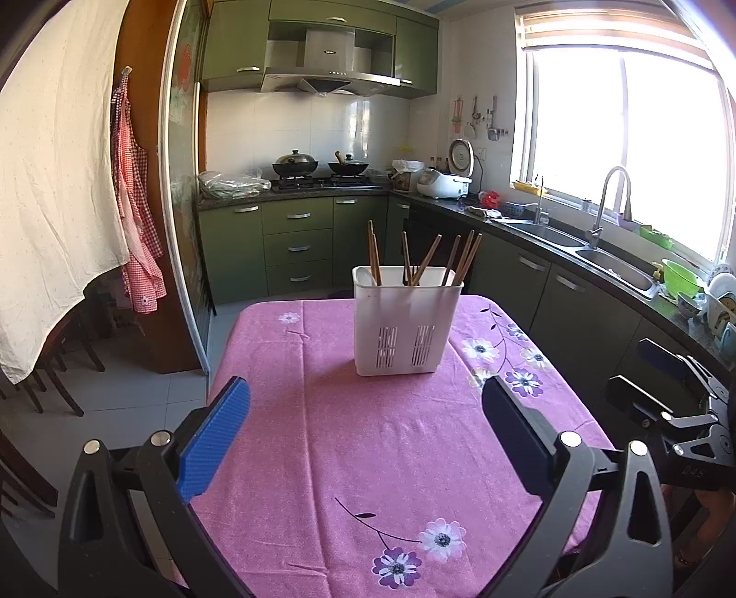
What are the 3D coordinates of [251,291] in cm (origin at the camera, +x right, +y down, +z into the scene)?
(-78.5, -6.9, 184.4)

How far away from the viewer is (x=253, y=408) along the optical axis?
353mm

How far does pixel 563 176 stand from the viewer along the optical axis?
1.27 metres

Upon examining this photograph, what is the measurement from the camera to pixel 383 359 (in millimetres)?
410

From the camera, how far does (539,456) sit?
0.06m

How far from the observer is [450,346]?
1.630 feet

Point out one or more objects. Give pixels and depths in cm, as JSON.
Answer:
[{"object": "pink flowered tablecloth", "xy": [368, 460], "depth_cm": 29.9}]

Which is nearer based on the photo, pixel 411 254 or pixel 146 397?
pixel 146 397

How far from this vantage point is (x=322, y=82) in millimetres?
1534

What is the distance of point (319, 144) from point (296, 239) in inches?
35.12

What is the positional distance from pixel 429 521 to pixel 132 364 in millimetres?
1830

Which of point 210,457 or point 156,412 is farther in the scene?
point 156,412

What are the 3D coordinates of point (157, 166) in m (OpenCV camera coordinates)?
(-0.833, -0.538, 0.808)

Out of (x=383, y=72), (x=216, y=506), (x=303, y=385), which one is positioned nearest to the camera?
(x=216, y=506)

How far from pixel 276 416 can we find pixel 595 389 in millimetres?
1013

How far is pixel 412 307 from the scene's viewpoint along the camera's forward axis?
0.36m

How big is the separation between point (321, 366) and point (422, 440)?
0.651ft

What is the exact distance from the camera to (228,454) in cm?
28.2
